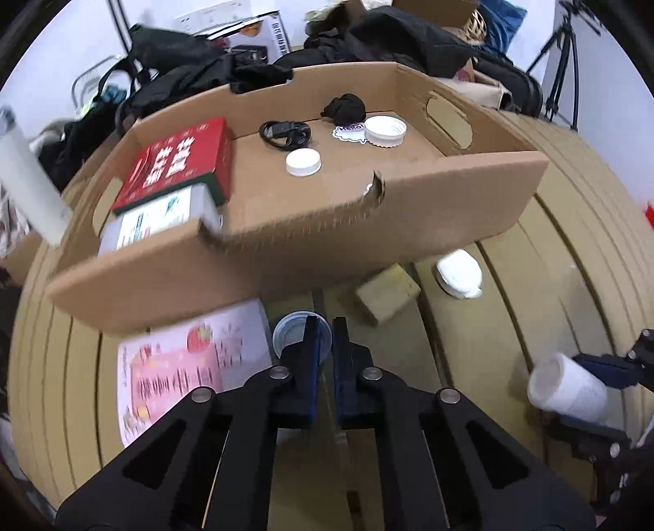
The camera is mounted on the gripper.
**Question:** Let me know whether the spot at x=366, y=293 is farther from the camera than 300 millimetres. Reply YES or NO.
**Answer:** NO

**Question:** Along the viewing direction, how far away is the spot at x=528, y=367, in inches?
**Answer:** Close to 4.2 inches.

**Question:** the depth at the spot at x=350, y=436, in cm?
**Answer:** The camera is 10.0 centimetres from the spot at x=350, y=436.

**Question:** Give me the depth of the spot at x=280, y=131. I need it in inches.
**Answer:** It's 8.7 inches away.

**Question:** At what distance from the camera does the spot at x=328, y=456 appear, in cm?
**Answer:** It's 9.5 centimetres away.

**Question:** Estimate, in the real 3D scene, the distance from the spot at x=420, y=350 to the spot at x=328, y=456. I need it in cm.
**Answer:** That's roughly 7.3 centimetres.

